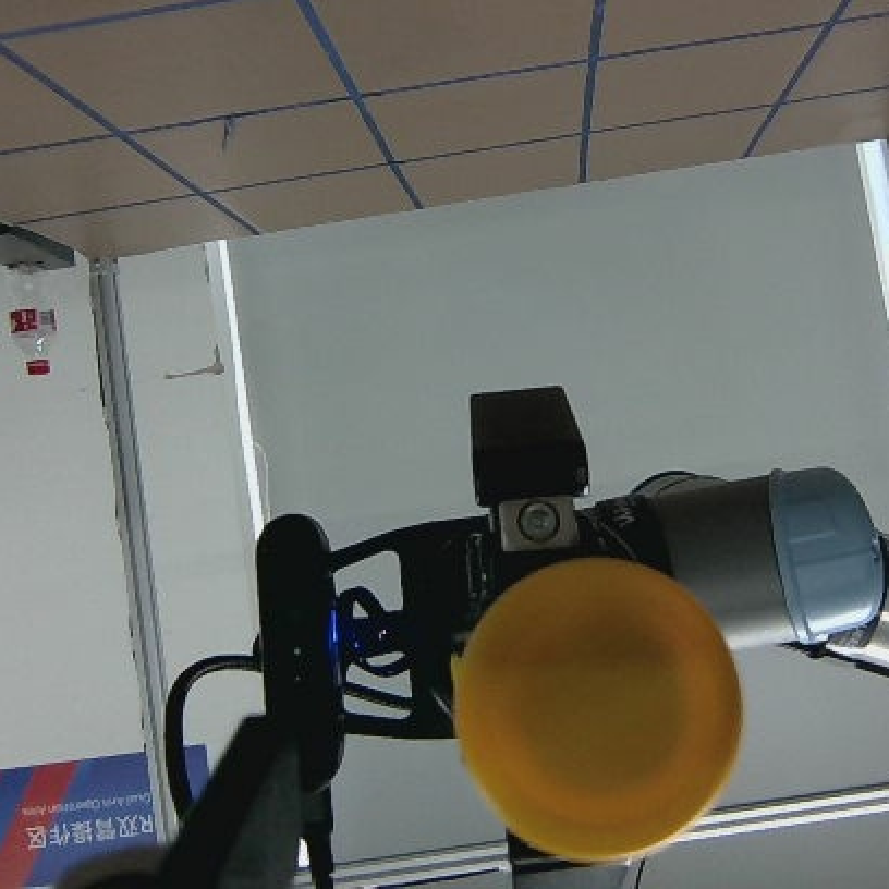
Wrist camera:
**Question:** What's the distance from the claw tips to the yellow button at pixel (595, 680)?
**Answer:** The fingertips are 2.4 cm from the yellow button at pixel (595, 680).

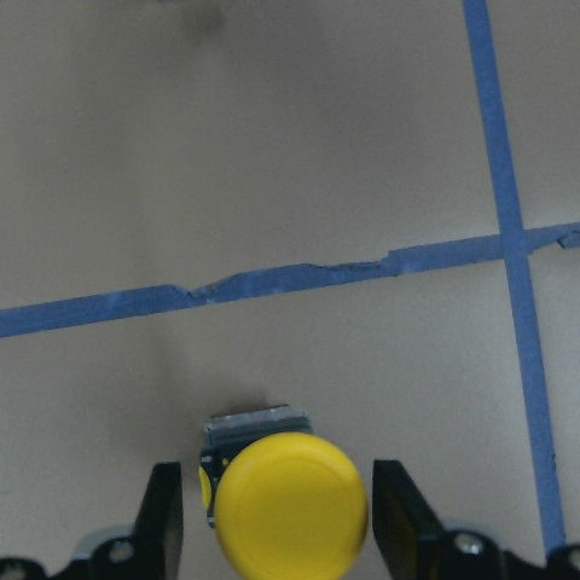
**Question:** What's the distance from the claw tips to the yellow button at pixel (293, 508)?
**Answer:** The fingertips are 2.4 cm from the yellow button at pixel (293, 508).

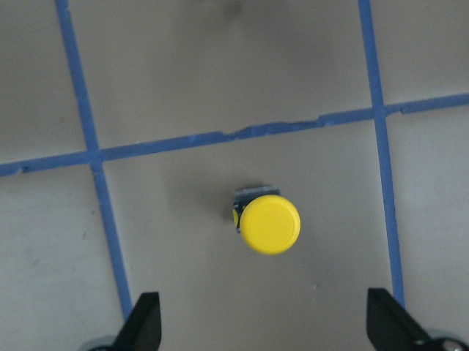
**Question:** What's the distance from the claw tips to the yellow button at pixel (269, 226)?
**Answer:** The fingertips are 5.9 cm from the yellow button at pixel (269, 226).

